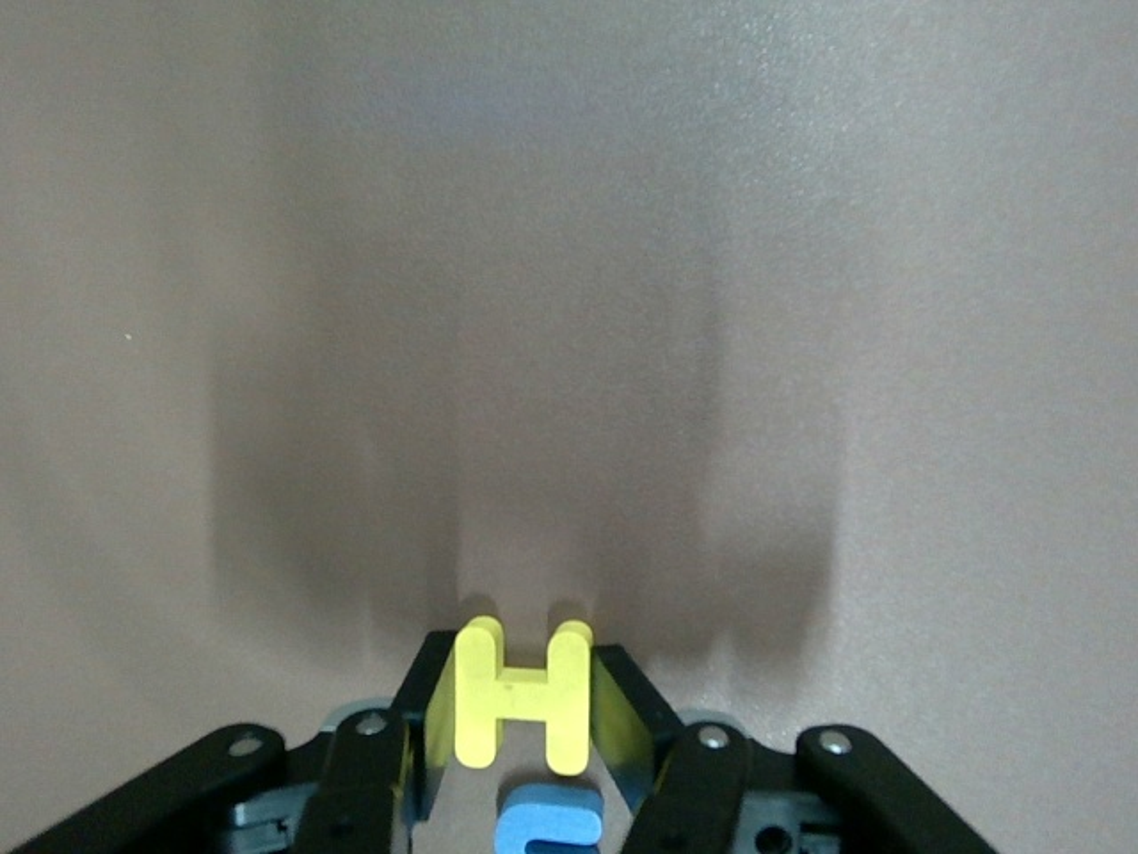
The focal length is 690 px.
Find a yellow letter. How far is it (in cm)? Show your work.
Position in the image: (495, 692)
Edges: (456, 694), (590, 696)
Span in pixels = sqrt((590 - 456)^2 + (696 - 694)^2) = 134 px
Actual span: about 2.9 cm
Depth = focal length * actual span / span in pixels = 690 * 2.9 / 134 = 14.9 cm
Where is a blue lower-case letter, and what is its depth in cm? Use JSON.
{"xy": [546, 817], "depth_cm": 14.9}
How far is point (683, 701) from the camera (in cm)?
15.2
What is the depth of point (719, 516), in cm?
14.8
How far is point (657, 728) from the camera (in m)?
0.12
